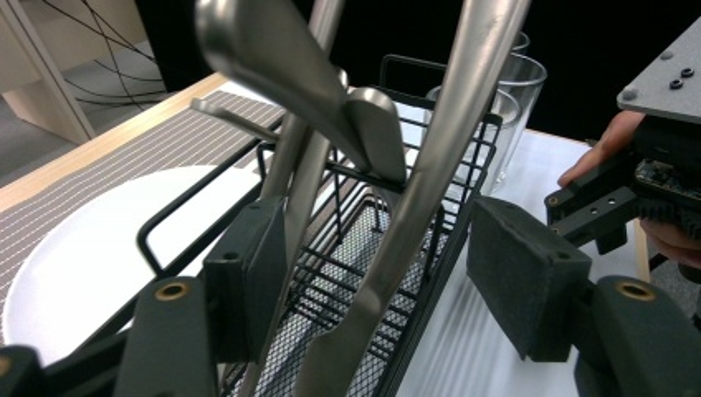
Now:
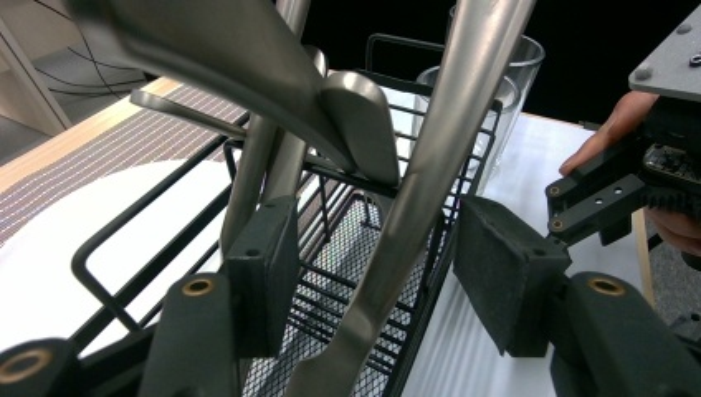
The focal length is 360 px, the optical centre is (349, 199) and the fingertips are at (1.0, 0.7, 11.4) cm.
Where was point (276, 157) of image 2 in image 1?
[303, 158]
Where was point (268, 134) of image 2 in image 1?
[297, 138]
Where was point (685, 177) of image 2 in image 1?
[672, 189]
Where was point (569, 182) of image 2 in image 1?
[567, 193]
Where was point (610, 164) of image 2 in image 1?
[605, 177]
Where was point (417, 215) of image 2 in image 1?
[420, 206]
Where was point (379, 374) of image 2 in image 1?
[379, 361]
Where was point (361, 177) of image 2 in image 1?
[374, 176]
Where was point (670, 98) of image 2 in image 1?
[654, 116]
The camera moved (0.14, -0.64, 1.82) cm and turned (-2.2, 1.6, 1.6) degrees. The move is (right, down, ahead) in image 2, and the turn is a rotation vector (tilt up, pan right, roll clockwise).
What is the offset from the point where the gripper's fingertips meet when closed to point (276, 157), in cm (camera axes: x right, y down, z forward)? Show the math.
In image 1: (303, 158)
Lens distortion: small
With the camera's turn undone = (303, 158) rotated by (2.2, -1.6, -1.6) degrees = (291, 145)
Parallax in x = 291 - 276 = 15 px
Pixels from centre = 291 - 349 = -58 px
Depth = (focal length * move right - pixels from centre * move ahead) / parallax = (360 * 0.14 - (-58) * 1.82) / 15 = (50.4 - (-105.56)) / 15 = 155.96 / 15 = 10.4 cm
Right of the camera = (x - centre x) * depth / focal length = (276 - 349) * 10.4 / 360 = -2.1 cm
Down from the camera = (y - centre y) * depth / focal length = (157 - 199) * 10.4 / 360 = -1.2 cm
From the fingertips = (right, down, depth) - fingertips = (-2.1, -1.2, 10.4) - (1.0, 0.7, 11.4) = (-3.1, -1.9, -1.0) cm
Between the fingers? no
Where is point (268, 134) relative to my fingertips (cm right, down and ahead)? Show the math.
In image 1: (297, 138)
Lens distortion: small
With the camera's turn undone = (297, 138) rotated by (2.2, -1.6, -1.6) degrees = (284, 125)
Parallax in x = 284 - 268 = 16 px
Pixels from centre = 284 - 349 = -65 px
Depth = (focal length * move right - pixels from centre * move ahead) / parallax = (360 * 0.14 - (-65) * 1.82) / 16 = (50.4 - (-118.3)) / 16 = 168.7 / 16 = 10.5 cm
Right of the camera = (x - centre x) * depth / focal length = (268 - 349) * 10.5 / 360 = -2.4 cm
Down from the camera = (y - centre y) * depth / focal length = (134 - 199) * 10.5 / 360 = -1.9 cm
From the fingertips = (right, down, depth) - fingertips = (-2.4, -1.9, 10.5) - (1.0, 0.7, 11.4) = (-3.4, -2.6, -0.9) cm
Between the fingers? no
